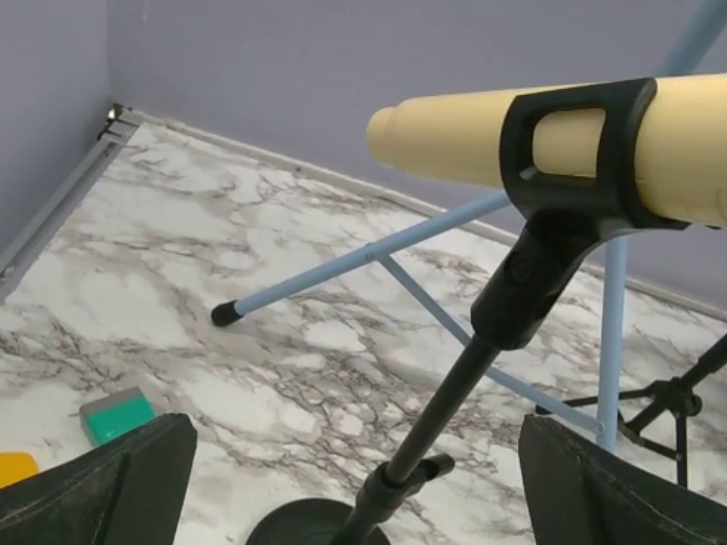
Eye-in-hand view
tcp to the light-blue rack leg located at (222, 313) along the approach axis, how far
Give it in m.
0.269 m
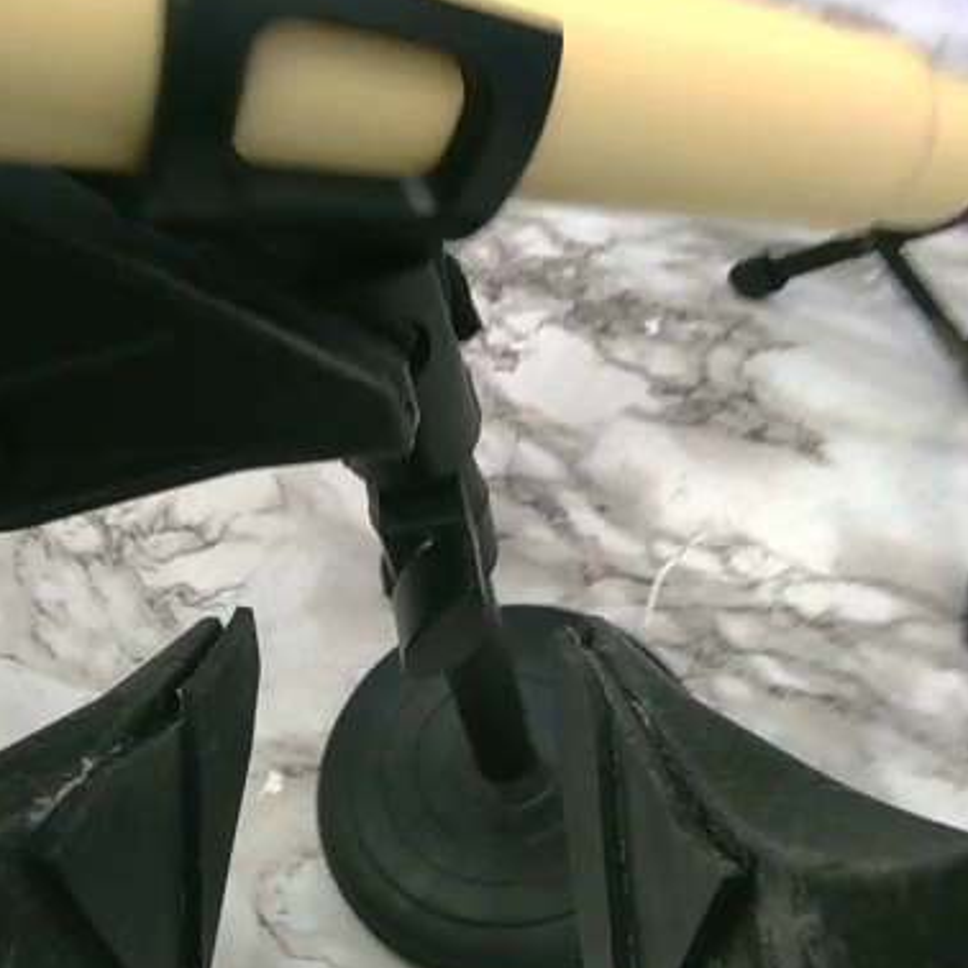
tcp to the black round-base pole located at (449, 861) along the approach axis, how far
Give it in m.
0.021 m
